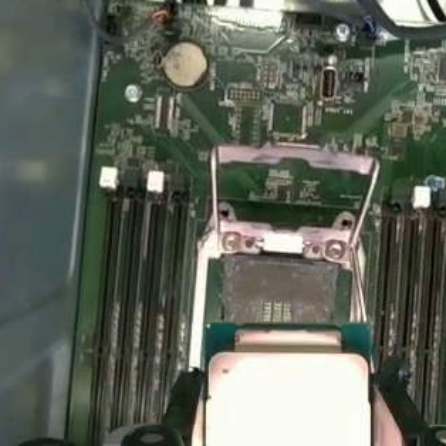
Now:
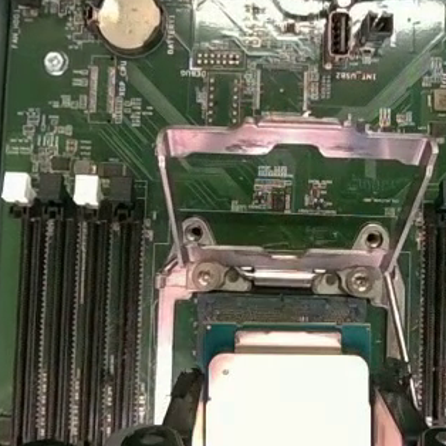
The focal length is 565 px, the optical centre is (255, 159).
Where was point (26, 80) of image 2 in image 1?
[111, 103]
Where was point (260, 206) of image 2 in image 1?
[269, 197]
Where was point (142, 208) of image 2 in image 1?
[189, 194]
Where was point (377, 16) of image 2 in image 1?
[353, 72]
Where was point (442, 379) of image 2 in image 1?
[388, 320]
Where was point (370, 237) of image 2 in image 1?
[343, 222]
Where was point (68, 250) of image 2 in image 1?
[138, 221]
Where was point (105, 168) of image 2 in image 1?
[165, 166]
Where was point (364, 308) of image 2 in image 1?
[337, 270]
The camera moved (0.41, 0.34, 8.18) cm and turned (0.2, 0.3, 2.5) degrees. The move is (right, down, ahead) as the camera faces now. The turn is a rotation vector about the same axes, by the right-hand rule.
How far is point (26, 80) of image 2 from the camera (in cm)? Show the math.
Match in image 1: (111, 103)
Lens distortion: small
With the camera's turn undone = (111, 103) rotated by (-0.2, -0.3, -2.5) degrees = (106, 111)
Shift in x = 106 - 26 = 80 px
Pixels from centre = 106 - 255 = -149 px
Depth = (focal length * move right - pixels from centre * move ahead) / shift = (565 * 0.41 - (-149) * 8.18) / 80 = (231.65 - (-1218.82)) / 80 = 1450.47 / 80 = 18.1 cm
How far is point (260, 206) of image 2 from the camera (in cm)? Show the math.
Match in image 1: (269, 197)
Lens distortion: small
With the camera's turn undone = (269, 197) rotated by (-0.2, -0.3, -2.5) degrees = (268, 198)
Shift in x = 268 - 260 = 8 px, too small to triangulate
Depth ~ 17.7 cm
